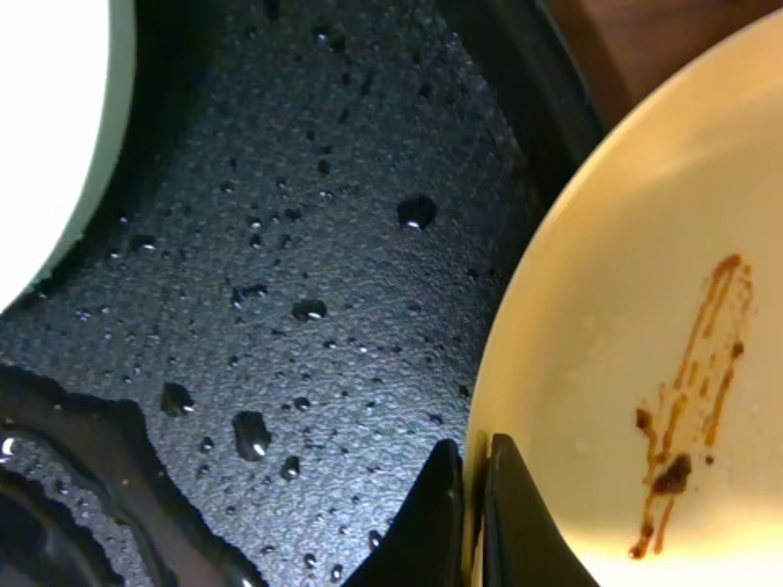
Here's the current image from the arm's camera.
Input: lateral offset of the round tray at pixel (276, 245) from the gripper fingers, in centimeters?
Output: About 4.8 cm left.
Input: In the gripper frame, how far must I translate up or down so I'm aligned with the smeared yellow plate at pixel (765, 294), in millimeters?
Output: Move 23 mm up.
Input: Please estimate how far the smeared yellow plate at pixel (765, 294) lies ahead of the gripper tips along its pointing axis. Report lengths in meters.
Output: That'd be 0.033 m.
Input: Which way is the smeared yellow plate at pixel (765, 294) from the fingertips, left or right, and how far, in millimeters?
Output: Should be 65 mm right.
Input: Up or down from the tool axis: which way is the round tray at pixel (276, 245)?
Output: Go up.
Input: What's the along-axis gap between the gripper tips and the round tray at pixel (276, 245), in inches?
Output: Around 2.1 in forward.
